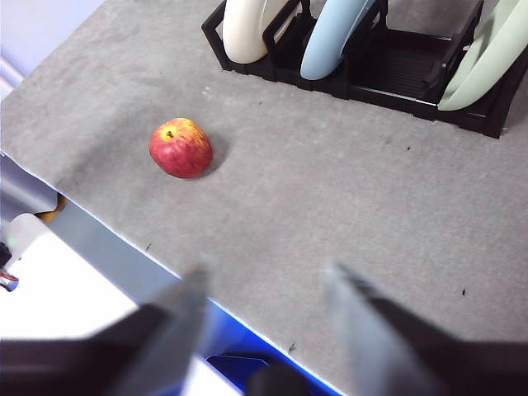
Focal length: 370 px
Which side should the apple be moved toward, right or left in this photo, to come in line with the gripper?

Right.

Compared to the rack located at x=400, y=70, is the apple more to the left or to the right in this photo?

Left.

Suppose the gripper extends 90 centimeters forward. Do the fingertips end up short of the point level with the rack located at x=400, y=70?

No.

